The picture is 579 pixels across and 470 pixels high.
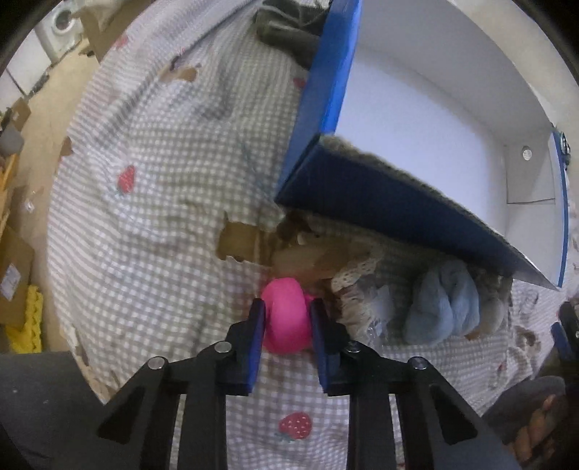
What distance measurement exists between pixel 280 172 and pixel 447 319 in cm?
16.1

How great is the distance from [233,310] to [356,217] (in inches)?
3.88

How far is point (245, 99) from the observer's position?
7.05 inches

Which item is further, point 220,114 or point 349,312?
point 220,114

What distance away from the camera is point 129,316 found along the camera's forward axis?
0.115 m

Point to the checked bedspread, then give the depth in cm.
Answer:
(152, 187), 14.4 cm

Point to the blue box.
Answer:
(390,206)

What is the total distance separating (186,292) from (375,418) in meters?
0.132

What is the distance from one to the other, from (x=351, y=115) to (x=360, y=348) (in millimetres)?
188

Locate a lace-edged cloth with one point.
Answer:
(356, 274)

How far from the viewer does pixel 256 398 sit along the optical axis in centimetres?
11.0

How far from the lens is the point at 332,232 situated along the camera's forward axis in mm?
164

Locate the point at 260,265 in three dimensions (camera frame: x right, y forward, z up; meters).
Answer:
(-0.017, 0.144, -0.012)

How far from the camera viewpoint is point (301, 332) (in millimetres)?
107

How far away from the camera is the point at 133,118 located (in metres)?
0.151

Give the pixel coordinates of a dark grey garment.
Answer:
(290, 36)

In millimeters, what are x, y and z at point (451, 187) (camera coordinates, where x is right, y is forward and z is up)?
(181, 190, 65)

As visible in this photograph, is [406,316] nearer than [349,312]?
No

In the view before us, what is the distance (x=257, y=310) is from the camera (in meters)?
0.106

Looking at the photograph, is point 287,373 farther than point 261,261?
No

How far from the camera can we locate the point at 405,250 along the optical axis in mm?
175
